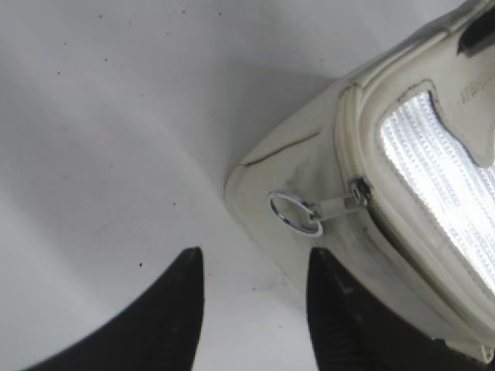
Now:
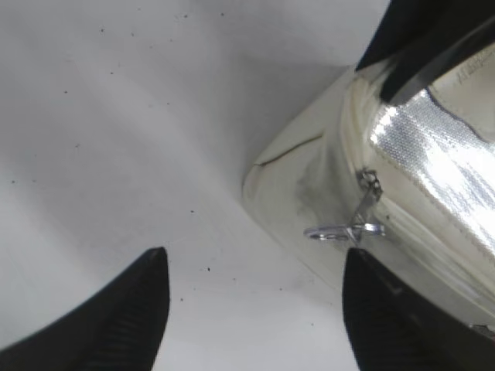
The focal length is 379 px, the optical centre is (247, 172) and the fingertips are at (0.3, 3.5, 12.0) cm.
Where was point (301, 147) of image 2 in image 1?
[286, 149]
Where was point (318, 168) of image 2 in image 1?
[306, 170]
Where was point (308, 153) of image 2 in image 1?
[297, 155]
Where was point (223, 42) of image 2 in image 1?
[219, 42]
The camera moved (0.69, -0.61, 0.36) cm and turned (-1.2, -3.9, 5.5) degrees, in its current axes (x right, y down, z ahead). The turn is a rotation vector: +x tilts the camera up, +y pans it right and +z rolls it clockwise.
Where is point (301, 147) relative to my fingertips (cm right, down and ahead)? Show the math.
Match in image 1: (286, 149)
Lens distortion: small
With the camera's turn undone = (286, 149) rotated by (1.2, 3.9, -5.5) degrees = (310, 136)
Parallax in y = 136 − 147 = -11 px
Pixels from centre = 136 − 172 = -36 px
Depth = (focal length × move down − pixels from centre × move ahead) ÷ parallax = (379 × (-0.61) − (-36) × 0.36) ÷ (-11) = (-231.19 − (-12.96)) ÷ (-11) = -218.23 ÷ (-11) = 19.8 cm
Right of the camera = (x − centre x) × depth ÷ focal length = (301 − 247) × 19.8 ÷ 379 = 2.8 cm
Down from the camera = (y − centre y) × depth ÷ focal length = (147 − 172) × 19.8 ÷ 379 = -1.3 cm
From the fingertips = (right, down, depth) − fingertips = (2.8, -1.3, 19.8) − (0.3, 3.5, 12.0) = (2.5, -4.8, 7.8) cm
Between the fingers? no
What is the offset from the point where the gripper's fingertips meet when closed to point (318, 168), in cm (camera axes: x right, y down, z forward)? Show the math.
Match in image 1: (306, 170)
Lens distortion: small
With the camera's turn undone = (306, 170) rotated by (1.2, 3.9, -5.5) degrees = (332, 155)
Parallax in x = 332 − 318 = 14 px
Pixels from centre = 332 − 247 = 85 px
Depth = (focal length × move right − pixels from centre × move ahead) ÷ parallax = (379 × 0.69 − 85 × 0.36) ÷ 14 = (261.51 − 30.6) ÷ 14 = 230.91 ÷ 14 = 16.5 cm
Right of the camera = (x − centre x) × depth ÷ focal length = (318 − 247) × 16.5 ÷ 379 = 3.1 cm
Down from the camera = (y − centre y) × depth ÷ focal length = (168 − 172) × 16.5 ÷ 379 = -0.2 cm
From the fingertips = (right, down, depth) − fingertips = (3.1, -0.2, 16.5) − (0.3, 3.5, 12.0) = (2.8, -3.7, 4.5) cm
Between the fingers? no
